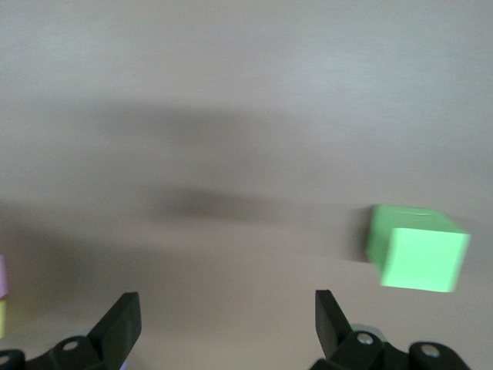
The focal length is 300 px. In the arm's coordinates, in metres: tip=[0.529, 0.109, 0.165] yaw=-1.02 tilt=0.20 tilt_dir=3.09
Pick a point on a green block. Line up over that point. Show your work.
Green block: at (417, 248)
Spot straight below the gripper: (254, 198)
Offset right in the picture ≈ 0.151 m
Offset up in the picture ≈ -0.025 m
Picture right, in the arm's axes = (cos(yaw), sin(yaw)) = (cos(-1.02), sin(-1.02)) = (0.523, -0.852)
Picture up, in the arm's axes = (-sin(yaw), cos(yaw)) = (0.852, 0.523)
Move = offset right · picture right + offset up · picture up = 0.151 · (0.523, -0.852) + (-0.025) · (0.852, 0.523) = (0.058, -0.142) m
New position = tip + move = (0.529, 0.109) + (0.058, -0.142) = (0.587, -0.033) m
Distance to move = √(0.058² + (-0.142)²) = 0.153 m
Already lined up (within 0.02 m)? 0.153 ≥ 0.02, so no
